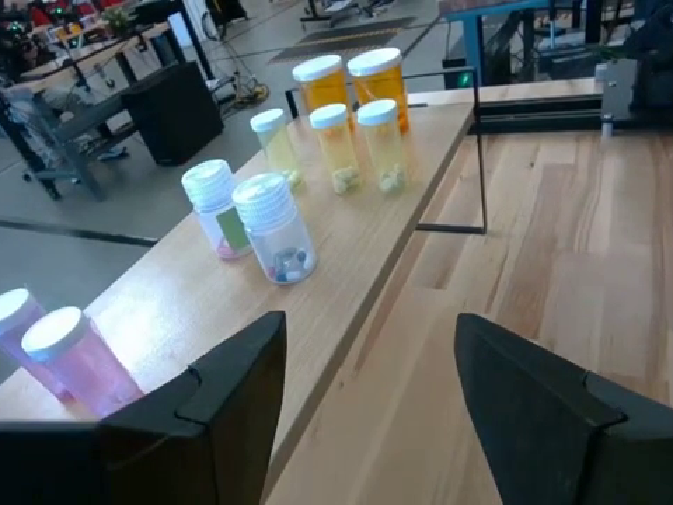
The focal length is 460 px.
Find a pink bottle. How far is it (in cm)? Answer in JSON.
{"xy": [65, 344], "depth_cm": 18.7}
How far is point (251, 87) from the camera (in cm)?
364.7
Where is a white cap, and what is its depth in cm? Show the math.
Position in the image: (377, 61)
Edge pixels: (348, 68), (399, 55)
Size in the image = sqrt((399 - 348)**2 + (68 - 55)**2) = 53 px
True size ~ 4.3 cm
Depth = focal length * true size / size in the image = 460 * 4.3 / 53 = 37.3 cm
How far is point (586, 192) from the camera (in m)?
0.49
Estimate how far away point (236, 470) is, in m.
0.07
